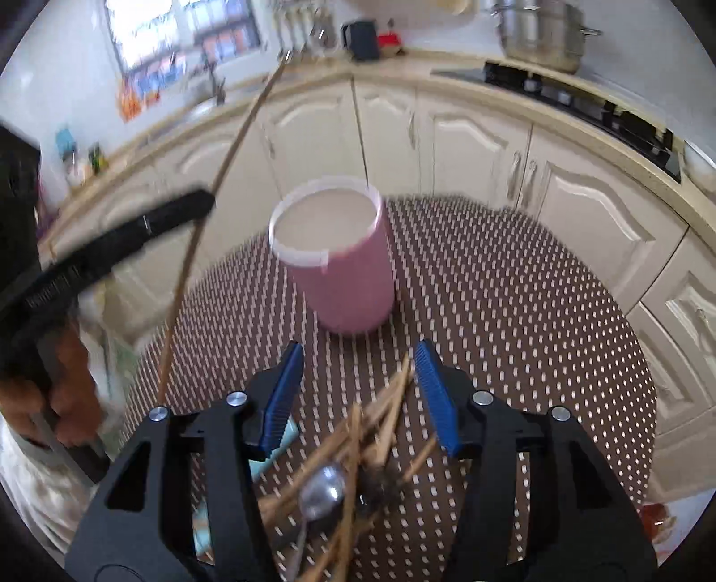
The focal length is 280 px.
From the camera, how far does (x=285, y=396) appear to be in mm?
88

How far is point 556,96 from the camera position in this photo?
42.9 centimetres

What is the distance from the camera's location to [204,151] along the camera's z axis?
0.840m

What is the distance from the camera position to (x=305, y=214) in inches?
8.38

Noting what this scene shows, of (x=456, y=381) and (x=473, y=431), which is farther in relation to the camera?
(x=456, y=381)

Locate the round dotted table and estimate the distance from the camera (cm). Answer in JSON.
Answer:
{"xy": [515, 313], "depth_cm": 23.3}

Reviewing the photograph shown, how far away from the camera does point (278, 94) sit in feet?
2.803

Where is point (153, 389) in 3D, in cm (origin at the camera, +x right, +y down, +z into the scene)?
(-22.7, 12.5, 22.2)

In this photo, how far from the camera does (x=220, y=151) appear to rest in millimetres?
877

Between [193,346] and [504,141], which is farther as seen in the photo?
[504,141]

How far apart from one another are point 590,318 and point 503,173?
20.53 inches

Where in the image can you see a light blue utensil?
(289, 434)

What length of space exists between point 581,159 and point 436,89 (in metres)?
0.447

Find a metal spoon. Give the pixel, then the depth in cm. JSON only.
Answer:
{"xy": [322, 488], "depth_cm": 14.3}

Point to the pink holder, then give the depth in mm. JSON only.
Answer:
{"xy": [345, 268], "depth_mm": 171}

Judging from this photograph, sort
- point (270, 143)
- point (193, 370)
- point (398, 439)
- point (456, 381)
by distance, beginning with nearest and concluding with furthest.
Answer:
1. point (456, 381)
2. point (398, 439)
3. point (193, 370)
4. point (270, 143)

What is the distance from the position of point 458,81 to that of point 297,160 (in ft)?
2.406

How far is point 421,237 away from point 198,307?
27.9 centimetres

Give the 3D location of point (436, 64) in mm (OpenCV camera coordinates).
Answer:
(298, -830, 821)

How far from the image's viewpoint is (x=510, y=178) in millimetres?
592

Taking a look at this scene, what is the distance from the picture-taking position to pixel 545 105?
428 mm
